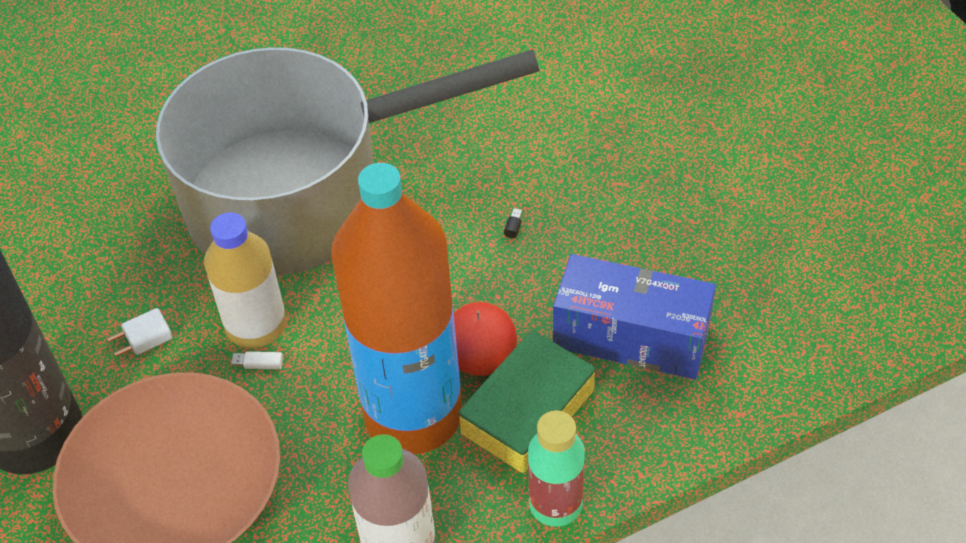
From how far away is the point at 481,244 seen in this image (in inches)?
52.79

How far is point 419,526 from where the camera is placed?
108.0 centimetres

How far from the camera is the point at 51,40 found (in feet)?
5.08

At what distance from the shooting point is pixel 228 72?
1363mm

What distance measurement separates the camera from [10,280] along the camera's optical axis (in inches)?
41.84

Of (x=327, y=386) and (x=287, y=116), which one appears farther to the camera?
(x=287, y=116)

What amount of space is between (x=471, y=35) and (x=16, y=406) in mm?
661

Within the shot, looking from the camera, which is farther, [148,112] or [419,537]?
[148,112]

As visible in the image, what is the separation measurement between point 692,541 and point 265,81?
1140 millimetres

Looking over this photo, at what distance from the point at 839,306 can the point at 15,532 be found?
2.498ft

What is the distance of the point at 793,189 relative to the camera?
1369mm

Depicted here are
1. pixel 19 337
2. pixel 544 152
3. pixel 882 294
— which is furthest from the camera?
pixel 544 152

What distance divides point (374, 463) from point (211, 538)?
0.665 feet

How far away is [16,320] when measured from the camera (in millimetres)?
1077

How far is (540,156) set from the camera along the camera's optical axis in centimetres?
141.0

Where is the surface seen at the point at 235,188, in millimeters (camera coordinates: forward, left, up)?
(1393, 251, 84)

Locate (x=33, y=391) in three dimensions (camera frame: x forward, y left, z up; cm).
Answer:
(112.9, 37.0, -9.8)

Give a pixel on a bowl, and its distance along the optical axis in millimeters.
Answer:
[167, 464], 1196 millimeters
